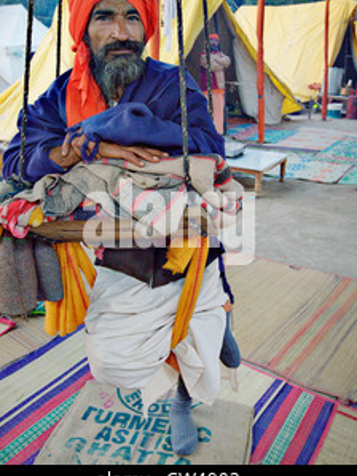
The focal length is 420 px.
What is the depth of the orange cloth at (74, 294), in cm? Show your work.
Edge pixels: (77, 242), (63, 336)
Actual size: about 32.3 cm
Size in pixels = sqrt((77 - 63)^2 + (336 - 242)^2) = 95 px
Distance = focal length * actual size / size in pixels = 420 * 32.3 / 95 = 142.8 cm
